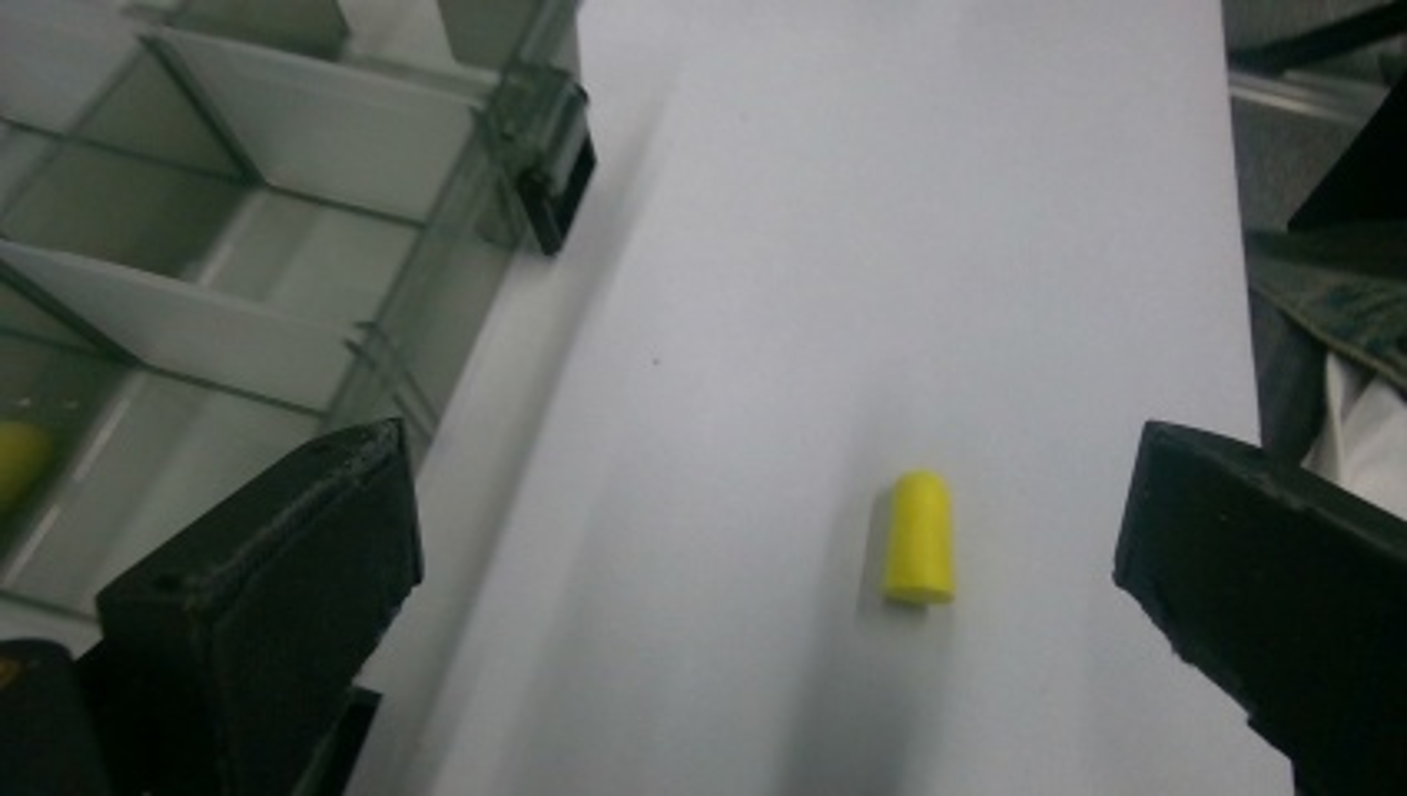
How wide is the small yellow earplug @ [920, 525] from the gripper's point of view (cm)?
1.1cm
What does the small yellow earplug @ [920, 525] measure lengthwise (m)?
0.025m
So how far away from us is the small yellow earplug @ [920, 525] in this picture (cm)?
13.3cm
